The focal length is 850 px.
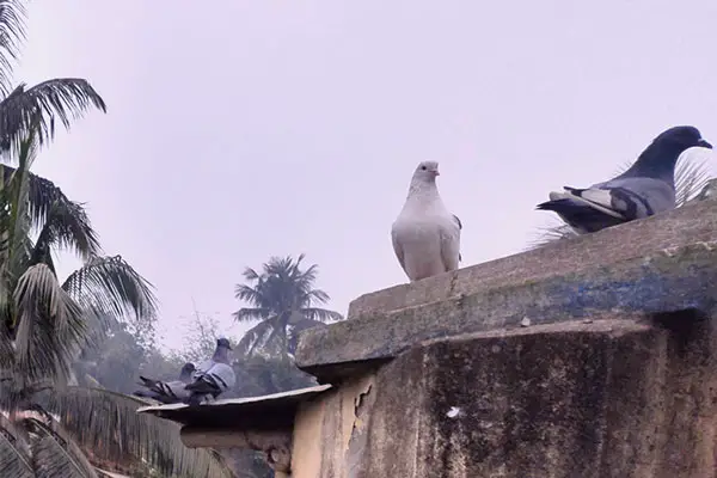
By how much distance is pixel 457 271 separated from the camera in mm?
2420

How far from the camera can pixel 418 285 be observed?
8.47ft

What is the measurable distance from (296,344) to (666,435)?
1261 mm

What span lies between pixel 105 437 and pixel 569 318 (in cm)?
1044

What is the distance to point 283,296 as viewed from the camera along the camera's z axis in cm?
3725

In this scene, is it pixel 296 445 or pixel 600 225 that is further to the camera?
pixel 296 445

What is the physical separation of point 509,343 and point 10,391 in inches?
407

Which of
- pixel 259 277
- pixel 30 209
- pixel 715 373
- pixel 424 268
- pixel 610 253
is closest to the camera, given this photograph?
pixel 715 373

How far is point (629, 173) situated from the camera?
8.17 feet

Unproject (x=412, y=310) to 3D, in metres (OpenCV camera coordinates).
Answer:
(0.14, 0.18, 2.15)

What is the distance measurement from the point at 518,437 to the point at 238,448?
7.24 ft

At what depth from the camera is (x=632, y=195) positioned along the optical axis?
7.32 feet

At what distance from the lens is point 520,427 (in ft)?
5.54

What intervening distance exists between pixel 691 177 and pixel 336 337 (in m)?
5.31

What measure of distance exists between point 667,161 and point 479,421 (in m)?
1.14

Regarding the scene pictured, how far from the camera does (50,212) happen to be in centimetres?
1195

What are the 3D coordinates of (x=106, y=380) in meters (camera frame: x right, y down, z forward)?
(-11.23, 6.32, 38.06)

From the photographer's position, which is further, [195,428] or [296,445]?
[195,428]

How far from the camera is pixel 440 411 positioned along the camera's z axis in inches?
69.6

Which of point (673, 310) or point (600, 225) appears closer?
point (673, 310)

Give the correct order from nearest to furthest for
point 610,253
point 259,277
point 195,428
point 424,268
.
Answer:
point 610,253 < point 424,268 < point 195,428 < point 259,277

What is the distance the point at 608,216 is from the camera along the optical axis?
220cm

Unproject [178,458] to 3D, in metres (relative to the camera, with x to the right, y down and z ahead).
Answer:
(-2.37, 2.89, 11.23)
